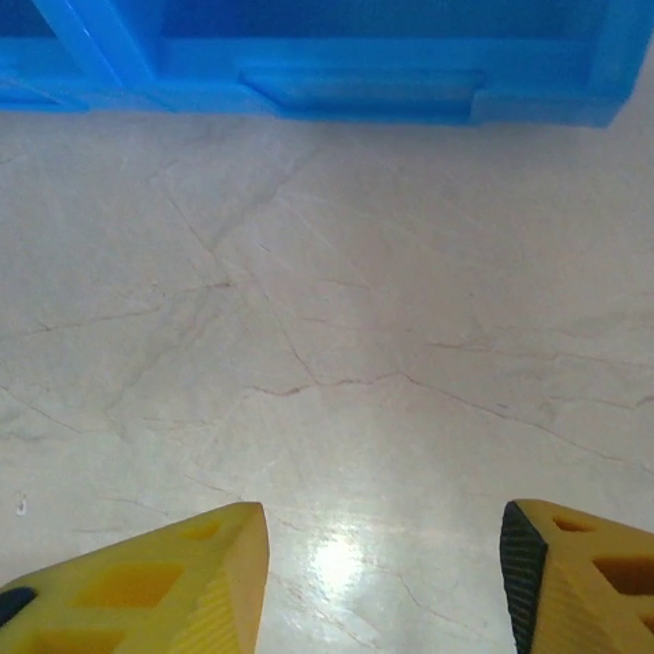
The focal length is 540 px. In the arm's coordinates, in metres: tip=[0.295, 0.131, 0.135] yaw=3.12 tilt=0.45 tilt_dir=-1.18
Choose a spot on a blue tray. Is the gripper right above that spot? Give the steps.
Blue tray: at (454, 61)
Going straight down, the gripper lands at: (442, 400)
Offset right in the picture ≈ 0.009 m
Offset up in the picture ≈ 0.106 m
Picture right, in the arm's axes = (cos(yaw), sin(yaw)) = (cos(3.12), sin(3.12)) = (-1.000, 0.022)
Picture up, in the arm's axes = (-sin(yaw), cos(yaw)) = (-0.022, -1.000)
Move = offset right · picture right + offset up · picture up = 0.009 · (-1.000, 0.022) + 0.106 · (-0.022, -1.000) = (-0.011, -0.106) m
New position = tip + move = (0.295, 0.131) + (-0.011, -0.106) = (0.284, 0.025) m
Length of the move = √((-0.011)² + (-0.106)²) = 0.107 m
Lined up (within 0.02 m)? 0.107 ≥ 0.02, so no
